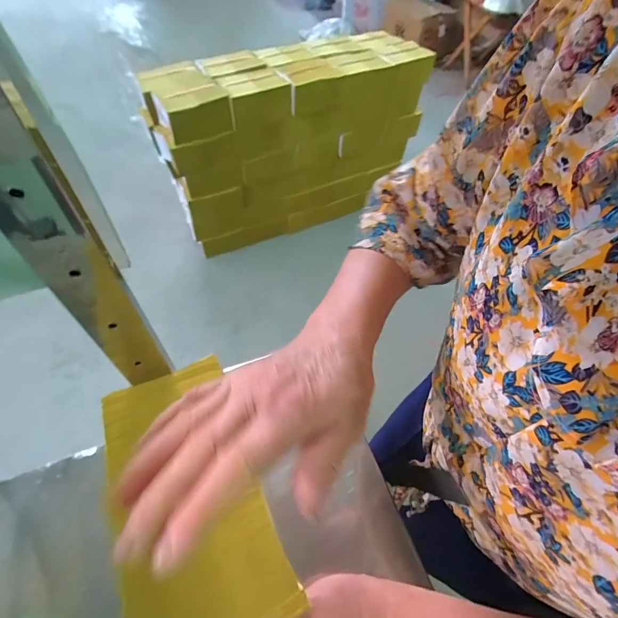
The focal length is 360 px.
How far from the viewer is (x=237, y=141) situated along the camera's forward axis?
128.9 centimetres

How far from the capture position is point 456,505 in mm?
374

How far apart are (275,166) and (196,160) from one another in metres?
0.347

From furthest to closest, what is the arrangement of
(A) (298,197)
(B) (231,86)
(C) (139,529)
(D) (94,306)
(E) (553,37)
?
(A) (298,197), (B) (231,86), (D) (94,306), (E) (553,37), (C) (139,529)

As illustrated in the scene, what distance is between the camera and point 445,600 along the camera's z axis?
29.0cm

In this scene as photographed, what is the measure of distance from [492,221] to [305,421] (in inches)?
7.75

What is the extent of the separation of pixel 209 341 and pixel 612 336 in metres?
1.394

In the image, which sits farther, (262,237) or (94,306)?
(262,237)

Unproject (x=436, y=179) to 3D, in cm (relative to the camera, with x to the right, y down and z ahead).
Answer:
(10.9, -11.1, 30.6)

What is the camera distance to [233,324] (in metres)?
1.505

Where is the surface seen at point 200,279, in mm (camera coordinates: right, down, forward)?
(-484, -129, 1593)

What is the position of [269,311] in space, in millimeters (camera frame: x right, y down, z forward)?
(-172, 13, 1577)

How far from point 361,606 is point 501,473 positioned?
0.164 m

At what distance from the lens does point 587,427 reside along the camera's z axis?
0.555ft

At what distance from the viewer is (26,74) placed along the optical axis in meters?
0.318

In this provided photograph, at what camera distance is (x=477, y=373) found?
24.8 cm

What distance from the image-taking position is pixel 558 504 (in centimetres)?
19.9

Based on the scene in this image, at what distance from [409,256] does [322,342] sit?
13.9 cm

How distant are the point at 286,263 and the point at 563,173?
5.131ft

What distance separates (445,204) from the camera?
315 mm

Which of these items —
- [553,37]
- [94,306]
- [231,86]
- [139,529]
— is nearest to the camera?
[139,529]

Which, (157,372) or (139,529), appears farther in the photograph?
(157,372)

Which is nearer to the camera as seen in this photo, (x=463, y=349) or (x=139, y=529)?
(x=139, y=529)
